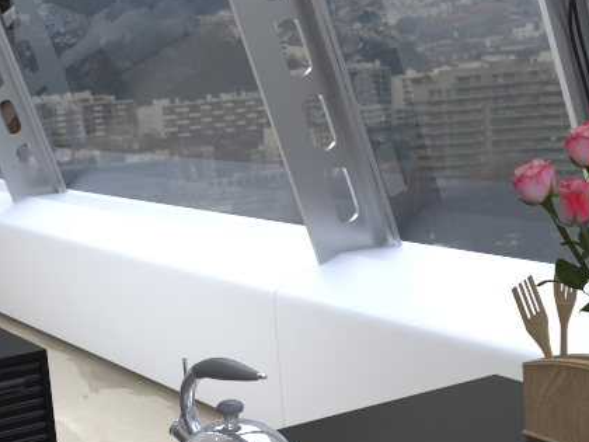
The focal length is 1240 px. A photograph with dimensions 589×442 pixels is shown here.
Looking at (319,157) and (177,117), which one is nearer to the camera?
(319,157)

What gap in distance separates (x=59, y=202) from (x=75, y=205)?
24cm

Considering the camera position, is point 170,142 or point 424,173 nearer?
point 424,173

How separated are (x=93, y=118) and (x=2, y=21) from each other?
104 cm

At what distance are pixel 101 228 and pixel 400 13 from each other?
2.66 m

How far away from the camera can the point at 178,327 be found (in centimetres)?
542

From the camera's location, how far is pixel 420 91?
432 cm

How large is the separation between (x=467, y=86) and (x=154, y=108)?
2.40 metres

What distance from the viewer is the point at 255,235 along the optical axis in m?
5.42

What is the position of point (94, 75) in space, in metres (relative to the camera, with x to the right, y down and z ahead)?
(-1.06, -0.78, 6.59)

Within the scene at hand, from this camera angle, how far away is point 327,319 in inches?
172

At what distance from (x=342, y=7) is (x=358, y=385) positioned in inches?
52.6

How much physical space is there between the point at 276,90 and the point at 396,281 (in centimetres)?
84

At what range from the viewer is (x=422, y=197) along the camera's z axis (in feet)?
15.0

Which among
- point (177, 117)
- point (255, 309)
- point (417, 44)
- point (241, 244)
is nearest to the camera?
point (417, 44)

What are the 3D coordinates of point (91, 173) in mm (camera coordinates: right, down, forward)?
(-1191, -281, 7253)

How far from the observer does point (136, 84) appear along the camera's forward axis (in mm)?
6202

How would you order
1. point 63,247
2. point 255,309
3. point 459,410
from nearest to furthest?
point 459,410 → point 255,309 → point 63,247

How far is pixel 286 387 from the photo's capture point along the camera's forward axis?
4.68m

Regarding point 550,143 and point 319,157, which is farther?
point 319,157

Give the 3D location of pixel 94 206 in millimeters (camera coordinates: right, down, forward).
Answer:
(-1120, -79, 6913)

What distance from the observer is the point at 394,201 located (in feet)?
15.5

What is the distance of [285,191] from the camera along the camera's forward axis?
17.7 feet
